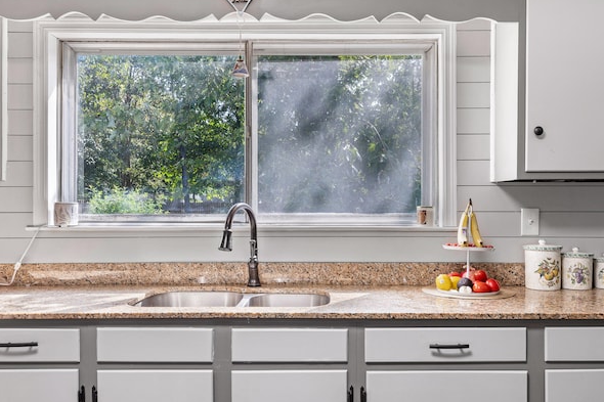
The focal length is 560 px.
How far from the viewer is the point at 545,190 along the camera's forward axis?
2.41 m

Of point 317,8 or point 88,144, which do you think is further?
point 88,144

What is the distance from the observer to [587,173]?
2105 millimetres

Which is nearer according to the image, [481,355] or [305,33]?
[481,355]

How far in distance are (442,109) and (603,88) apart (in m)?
0.62

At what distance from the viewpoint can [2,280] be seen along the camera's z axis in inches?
93.7

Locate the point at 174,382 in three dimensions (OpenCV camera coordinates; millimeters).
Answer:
(-412, 585, 1818)

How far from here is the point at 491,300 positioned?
79.7 inches

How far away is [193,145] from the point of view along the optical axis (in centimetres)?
255

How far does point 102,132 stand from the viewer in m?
2.56

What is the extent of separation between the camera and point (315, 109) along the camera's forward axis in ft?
8.29

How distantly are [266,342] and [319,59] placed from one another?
1.32 meters

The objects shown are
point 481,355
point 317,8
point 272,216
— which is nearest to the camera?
point 481,355

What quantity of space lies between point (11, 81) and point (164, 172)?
2.40ft

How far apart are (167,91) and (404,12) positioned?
43.6 inches

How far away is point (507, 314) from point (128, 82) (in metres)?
1.86

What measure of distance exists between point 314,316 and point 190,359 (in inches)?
16.8

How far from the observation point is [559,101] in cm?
208

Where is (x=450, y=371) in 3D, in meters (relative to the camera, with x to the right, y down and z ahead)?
(0.48, 0.55, 1.81)

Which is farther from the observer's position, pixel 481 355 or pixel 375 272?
pixel 375 272

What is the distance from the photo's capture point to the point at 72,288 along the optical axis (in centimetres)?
230

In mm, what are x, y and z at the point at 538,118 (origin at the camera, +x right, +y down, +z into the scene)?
(885, -309, 2091)

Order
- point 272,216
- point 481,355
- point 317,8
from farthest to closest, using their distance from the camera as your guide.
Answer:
point 272,216 > point 317,8 > point 481,355
